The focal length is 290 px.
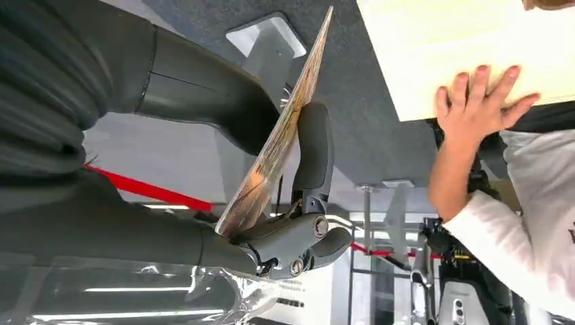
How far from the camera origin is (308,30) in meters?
1.355

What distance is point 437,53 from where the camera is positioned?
15.41 inches

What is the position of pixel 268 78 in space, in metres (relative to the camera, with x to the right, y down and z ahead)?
(-0.085, -0.383, 1.311)

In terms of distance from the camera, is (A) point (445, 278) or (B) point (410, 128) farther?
(B) point (410, 128)

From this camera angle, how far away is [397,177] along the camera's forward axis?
3.354m

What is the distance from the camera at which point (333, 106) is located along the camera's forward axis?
6.586 feet

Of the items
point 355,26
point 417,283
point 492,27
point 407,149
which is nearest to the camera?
point 492,27

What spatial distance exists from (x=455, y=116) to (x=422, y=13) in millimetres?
212

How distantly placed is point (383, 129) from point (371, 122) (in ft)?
0.514

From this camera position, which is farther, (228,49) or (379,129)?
(379,129)

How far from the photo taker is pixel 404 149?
8.484ft

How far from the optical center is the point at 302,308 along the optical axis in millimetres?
4710

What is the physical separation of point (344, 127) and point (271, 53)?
1117 mm

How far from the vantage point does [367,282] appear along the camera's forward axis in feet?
18.018

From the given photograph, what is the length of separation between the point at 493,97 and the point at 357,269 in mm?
5609

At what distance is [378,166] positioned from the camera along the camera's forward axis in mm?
3067

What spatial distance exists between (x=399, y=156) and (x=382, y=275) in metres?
3.523

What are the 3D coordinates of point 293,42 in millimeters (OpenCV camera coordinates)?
(29, -585, 1407)

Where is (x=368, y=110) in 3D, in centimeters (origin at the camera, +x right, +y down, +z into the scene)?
(54.9, -36.8, 200.1)

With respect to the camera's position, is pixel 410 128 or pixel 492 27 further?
pixel 410 128

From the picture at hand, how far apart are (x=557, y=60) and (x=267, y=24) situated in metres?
1.138

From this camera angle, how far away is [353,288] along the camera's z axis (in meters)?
5.552

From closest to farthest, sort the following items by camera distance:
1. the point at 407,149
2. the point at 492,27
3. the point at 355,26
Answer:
1. the point at 492,27
2. the point at 355,26
3. the point at 407,149
